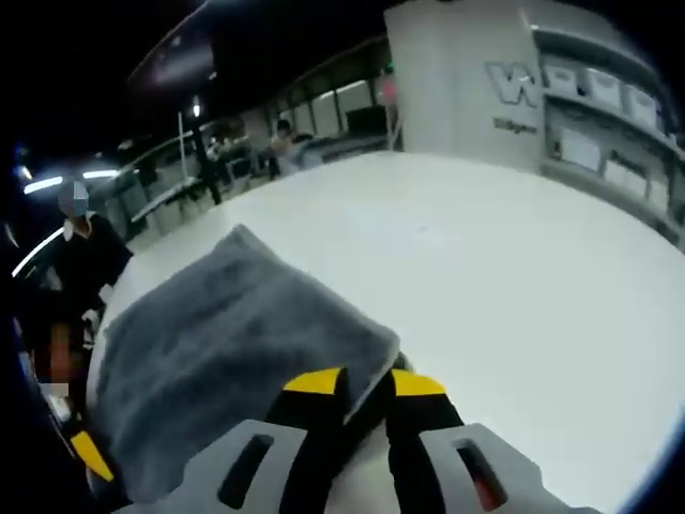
**Let me know the depth of the white table at (503, 289). Use cm. Number only.**
18.6

**Compare the depth of the spot at pixel (341, 125) and the spot at pixel (330, 303). Which is farther?**
spot at pixel (341, 125)

**Camera-to-spot at pixel (215, 338) range? Use cm. Number only.**
17.0

**Using depth, how far is the white table at (503, 289) from the spot at pixel (195, 416)? Use cm. Number only.**
28.3

**Between the spot at pixel (333, 248) and the spot at pixel (378, 332), which is at greater depth?**
spot at pixel (333, 248)

